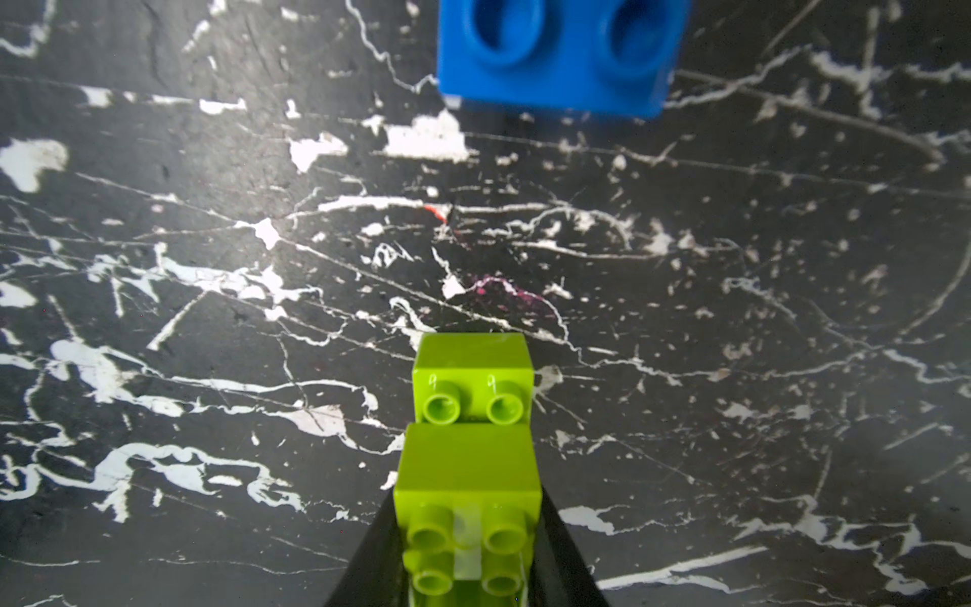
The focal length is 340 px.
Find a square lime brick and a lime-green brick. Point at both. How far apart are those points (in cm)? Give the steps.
Square lime brick: pixel (467, 489), depth ~ 6.8 cm
Lime-green brick: pixel (473, 370), depth ~ 8.2 cm
Offset across the image ~ 2.0 cm
Depth offset = 8.2 - 6.8 = 1.4 cm
Distance = sqrt(offset across the image**2 + depth offset**2) = sqrt(2.0**2 + 1.4**2) = 2.4 cm
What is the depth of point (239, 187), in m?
0.089
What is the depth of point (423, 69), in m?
0.078
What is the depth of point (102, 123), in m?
0.083
